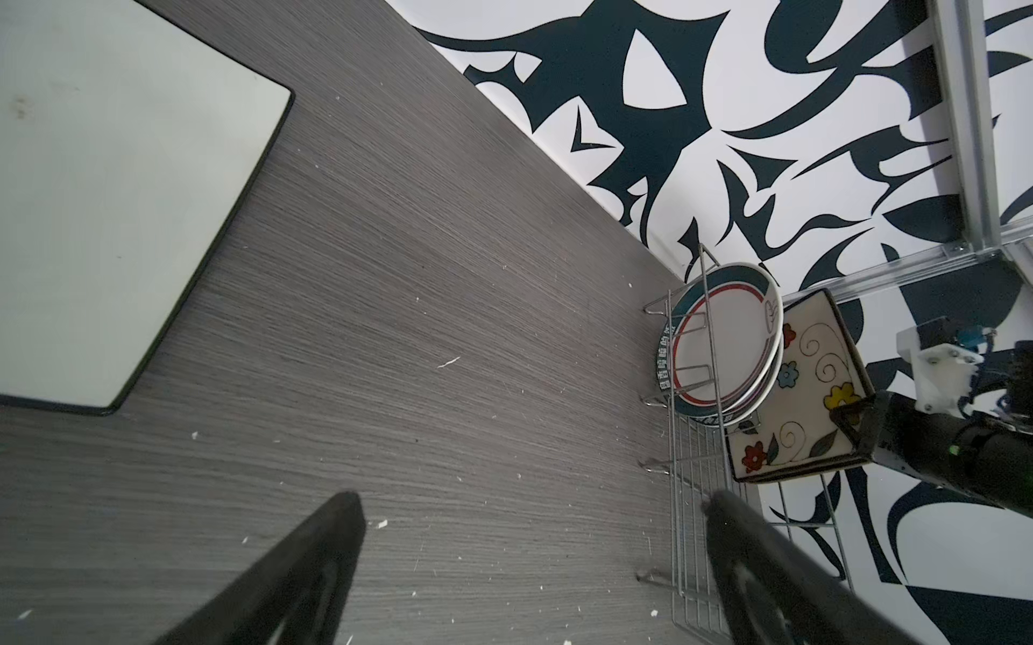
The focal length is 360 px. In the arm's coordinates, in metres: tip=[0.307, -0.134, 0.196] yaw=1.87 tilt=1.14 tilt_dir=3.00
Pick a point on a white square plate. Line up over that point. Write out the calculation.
White square plate: pixel (112, 195)
Going straight down, the gripper lands at: (315, 519)
Offset right in the image ≈ -0.135 m
Offset up in the image ≈ 0.137 m
Image right, in the arm's axes = (cos(yaw), sin(yaw)) = (cos(1.87), sin(1.87)) = (-0.295, 0.956)
Image up, in the arm's axes = (-sin(yaw), cos(yaw)) = (-0.956, -0.295)
Move = offset right × image right + offset up × image up = -0.135 × (-0.295, 0.956) + 0.137 × (-0.956, -0.295) = (-0.091, -0.169) m
Target = tip + move = (0.307, -0.134) + (-0.091, -0.169) = (0.216, -0.303) m
Length of the move = √((-0.091)² + (-0.169)²) = 0.192 m
Lined up to begin with (within 0.02 m)? 0.192 ≥ 0.02, so no
